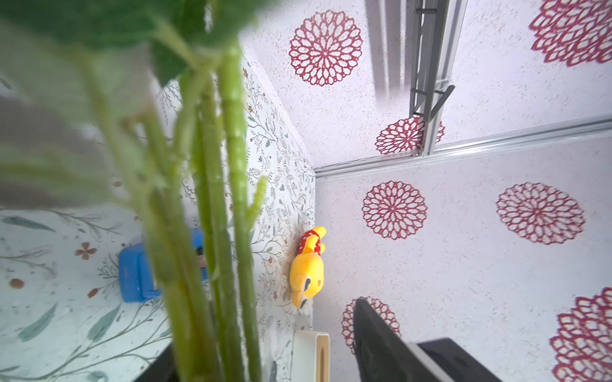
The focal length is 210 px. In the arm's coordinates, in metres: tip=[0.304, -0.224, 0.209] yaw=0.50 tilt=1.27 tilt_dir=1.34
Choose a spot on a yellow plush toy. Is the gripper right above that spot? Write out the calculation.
Yellow plush toy: pixel (307, 280)
Spot straight below the gripper: (69, 290)
Error right in the image ≈ 0.398 m
Error up in the image ≈ -0.014 m (measured parallel to the ground, though from here the point appears above the landing spot)
Image right, in the arm's axes = (cos(yaw), sin(yaw)) = (cos(0.50), sin(0.50)) = (0.878, 0.479)
Image up, in the arm's axes = (-sin(yaw), cos(yaw)) = (-0.479, 0.878)
Move = error right * image right + error up * image up = 0.398 * (0.878, 0.479) + (-0.014) * (-0.479, 0.878) = (0.356, 0.178) m
Target = tip + move = (0.304, -0.224) + (0.356, 0.178) = (0.660, -0.046) m
Length of the move = sqrt(0.356^2 + 0.178^2) = 0.398 m
Lined up (within 0.02 m)? 0.398 >= 0.02, so no
